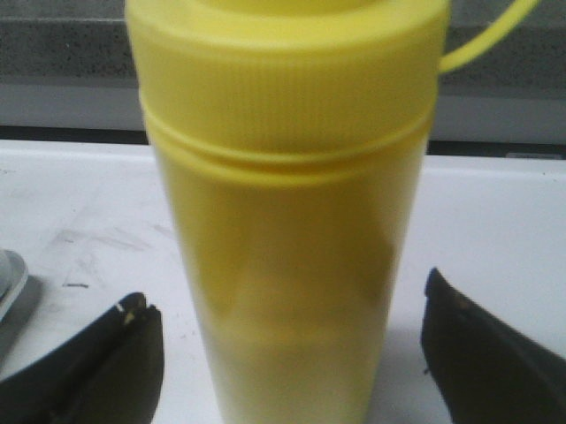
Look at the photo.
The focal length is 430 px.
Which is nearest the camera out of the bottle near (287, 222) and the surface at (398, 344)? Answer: bottle near (287, 222)
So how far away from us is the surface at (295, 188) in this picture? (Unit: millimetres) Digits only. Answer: 90
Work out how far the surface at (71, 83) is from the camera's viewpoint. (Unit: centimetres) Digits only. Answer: 31
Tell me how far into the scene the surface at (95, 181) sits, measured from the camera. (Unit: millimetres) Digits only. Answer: 307
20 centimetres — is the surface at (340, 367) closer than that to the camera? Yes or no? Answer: Yes
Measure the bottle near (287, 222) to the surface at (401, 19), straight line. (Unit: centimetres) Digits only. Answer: 5
